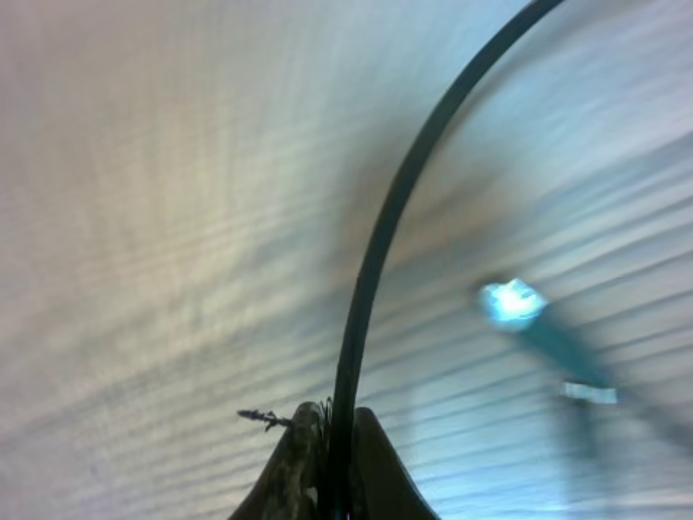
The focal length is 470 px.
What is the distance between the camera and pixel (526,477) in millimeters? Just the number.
169
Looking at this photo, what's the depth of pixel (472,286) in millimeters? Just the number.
161
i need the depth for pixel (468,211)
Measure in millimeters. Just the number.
157
